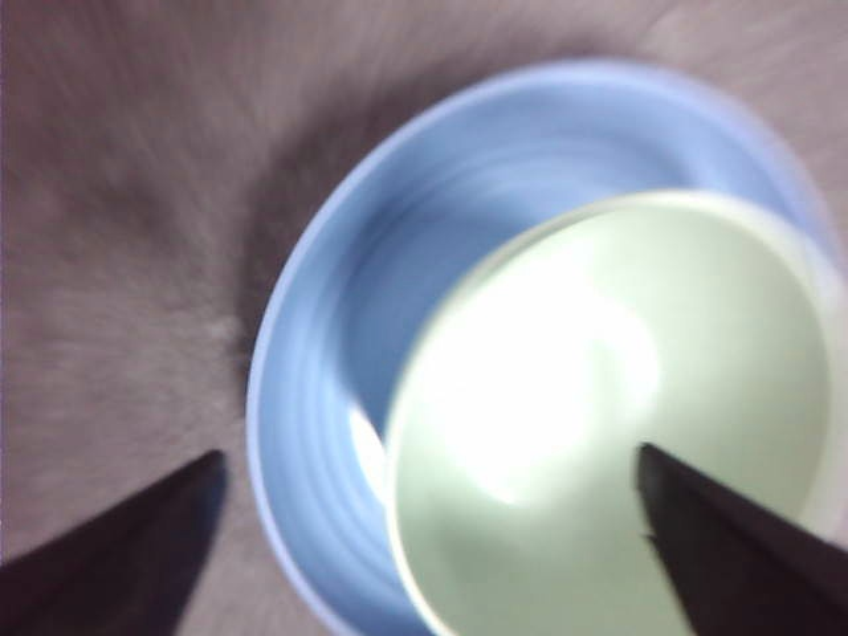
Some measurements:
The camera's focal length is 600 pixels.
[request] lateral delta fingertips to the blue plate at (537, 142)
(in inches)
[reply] It's 1.2 in right.
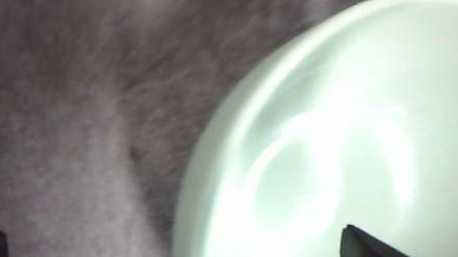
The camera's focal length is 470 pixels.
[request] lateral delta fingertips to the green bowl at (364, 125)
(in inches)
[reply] It's 2.6 in right.
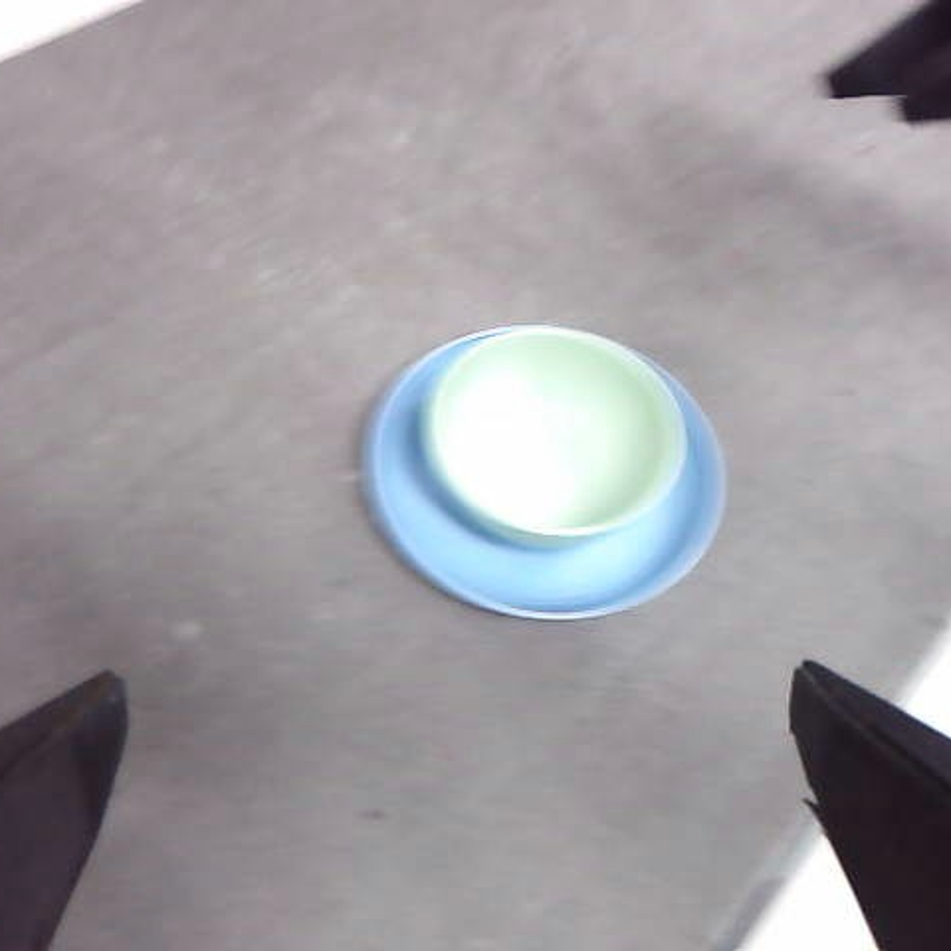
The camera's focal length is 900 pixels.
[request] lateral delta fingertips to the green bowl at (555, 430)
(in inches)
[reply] It's 2.2 in right.
